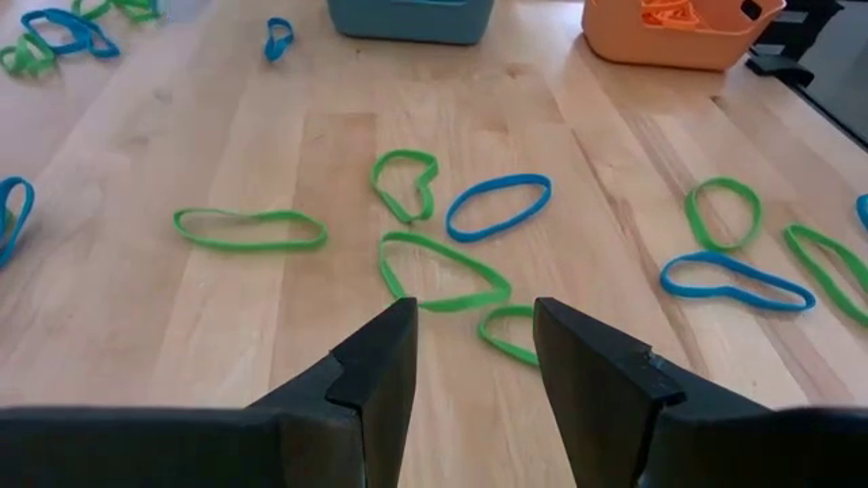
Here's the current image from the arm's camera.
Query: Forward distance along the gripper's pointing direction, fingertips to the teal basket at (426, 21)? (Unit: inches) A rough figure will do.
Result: 12 in
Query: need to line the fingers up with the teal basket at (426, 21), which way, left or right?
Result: left
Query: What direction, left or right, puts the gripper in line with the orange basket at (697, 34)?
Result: right
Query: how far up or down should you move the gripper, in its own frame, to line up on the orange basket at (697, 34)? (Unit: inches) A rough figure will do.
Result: 4 in up
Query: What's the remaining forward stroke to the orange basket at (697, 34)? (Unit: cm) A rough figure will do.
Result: 31 cm
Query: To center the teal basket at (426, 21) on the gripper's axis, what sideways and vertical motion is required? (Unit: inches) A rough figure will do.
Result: 1 in left, then 4 in up
